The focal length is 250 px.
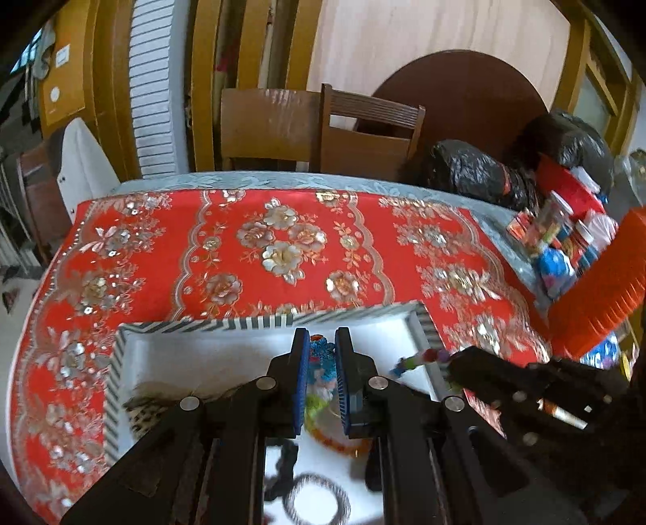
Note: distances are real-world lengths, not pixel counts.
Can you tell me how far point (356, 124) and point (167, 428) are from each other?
114.6 cm

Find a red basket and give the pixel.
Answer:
(602, 283)

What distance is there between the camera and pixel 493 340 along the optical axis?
286 mm

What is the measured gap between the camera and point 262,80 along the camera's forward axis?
2.287ft

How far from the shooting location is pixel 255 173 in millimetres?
472

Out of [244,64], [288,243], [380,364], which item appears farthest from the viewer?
[244,64]

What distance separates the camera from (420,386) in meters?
0.231

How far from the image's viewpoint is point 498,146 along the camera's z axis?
900 mm

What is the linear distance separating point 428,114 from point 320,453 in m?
1.120

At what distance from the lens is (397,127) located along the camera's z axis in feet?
2.674

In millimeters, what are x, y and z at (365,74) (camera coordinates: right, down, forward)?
(169, -794, 759)

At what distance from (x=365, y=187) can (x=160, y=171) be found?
34.92 inches

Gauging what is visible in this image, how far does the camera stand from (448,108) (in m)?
0.795

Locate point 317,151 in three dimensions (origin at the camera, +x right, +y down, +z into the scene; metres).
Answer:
(-0.021, -0.416, 0.790)

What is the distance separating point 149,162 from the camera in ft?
2.569

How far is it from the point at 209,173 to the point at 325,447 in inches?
20.12

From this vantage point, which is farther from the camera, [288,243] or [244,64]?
[244,64]

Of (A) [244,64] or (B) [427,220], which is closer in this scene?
(B) [427,220]
